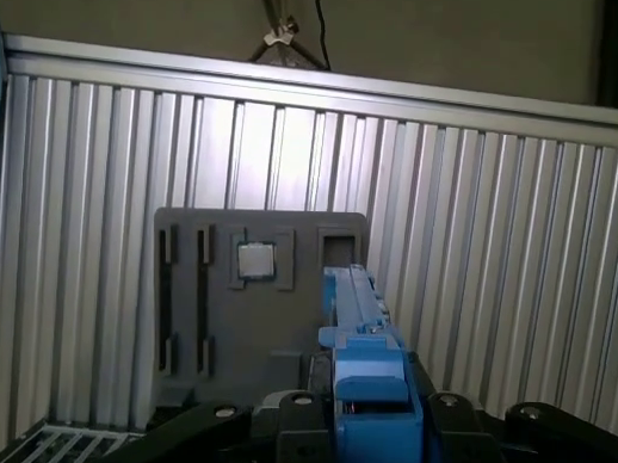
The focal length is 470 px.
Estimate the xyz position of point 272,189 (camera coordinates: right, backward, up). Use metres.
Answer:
(-0.035, -0.462, 0.041)

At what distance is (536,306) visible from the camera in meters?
0.47

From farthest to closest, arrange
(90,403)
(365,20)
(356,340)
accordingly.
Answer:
(365,20)
(90,403)
(356,340)

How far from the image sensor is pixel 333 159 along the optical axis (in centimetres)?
45.9

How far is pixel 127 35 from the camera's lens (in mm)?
1202

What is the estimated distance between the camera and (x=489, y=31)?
4.019ft

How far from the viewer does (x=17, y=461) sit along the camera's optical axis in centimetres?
41.7

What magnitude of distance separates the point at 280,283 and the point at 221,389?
0.12 meters

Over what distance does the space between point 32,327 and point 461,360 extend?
43.2 centimetres

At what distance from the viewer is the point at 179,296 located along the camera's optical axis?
1.522ft

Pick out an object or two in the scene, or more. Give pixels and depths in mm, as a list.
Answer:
- disk (366,362): 133 mm
- blue bracket (376,411): 124 mm

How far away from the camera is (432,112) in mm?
453

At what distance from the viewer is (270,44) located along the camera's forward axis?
1.06m

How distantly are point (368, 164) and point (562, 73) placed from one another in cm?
105.1

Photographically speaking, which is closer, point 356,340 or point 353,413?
point 353,413

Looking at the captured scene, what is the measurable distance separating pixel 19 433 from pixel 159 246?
255 mm

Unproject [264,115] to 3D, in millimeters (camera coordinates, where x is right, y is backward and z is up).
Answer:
(-43, -457, 112)

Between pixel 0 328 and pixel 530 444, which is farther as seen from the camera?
pixel 0 328
